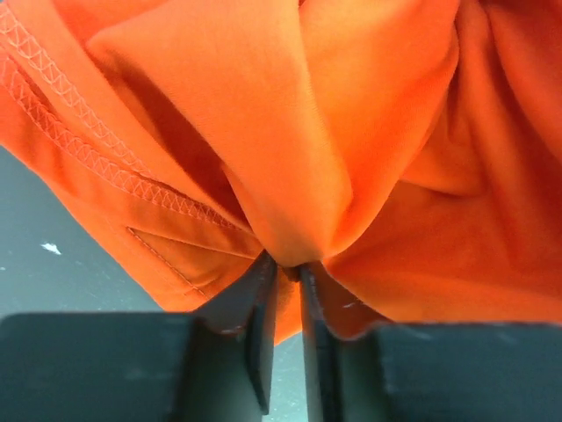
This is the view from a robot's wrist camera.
**Question:** So how far away from us is the spot at pixel x=447, y=47 in this picture? In m, please.
**Answer:** 0.127

**Question:** Taking depth into account, what's the distance between the spot at pixel x=198, y=56 and the spot at pixel x=198, y=174? In m, please.
**Answer:** 0.041

**Question:** Calculate the distance from the spot at pixel x=94, y=156 to the spot at pixel x=447, y=47. In m, please.
**Answer:** 0.132

